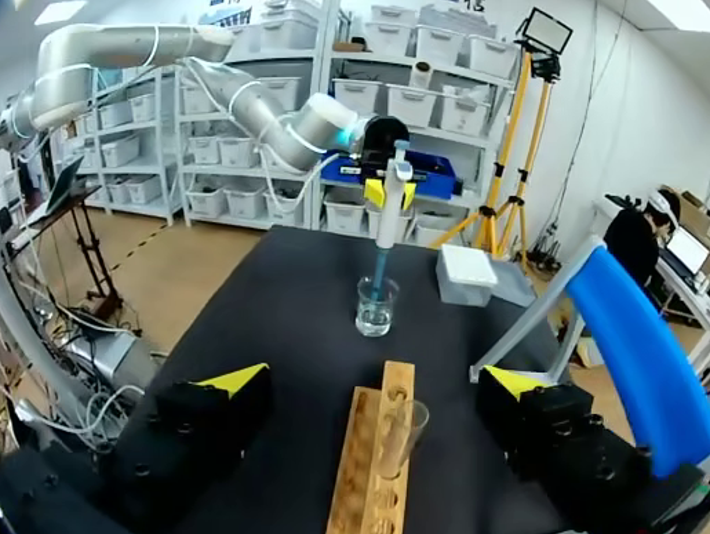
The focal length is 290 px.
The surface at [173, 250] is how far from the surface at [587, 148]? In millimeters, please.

3537 millimeters

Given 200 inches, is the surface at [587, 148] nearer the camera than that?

yes

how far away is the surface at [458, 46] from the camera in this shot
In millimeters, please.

1263 millimeters

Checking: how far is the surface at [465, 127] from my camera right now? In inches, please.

59.7 inches

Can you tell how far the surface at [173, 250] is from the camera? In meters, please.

1.964 meters

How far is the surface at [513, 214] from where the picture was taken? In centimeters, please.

177.8 centimeters

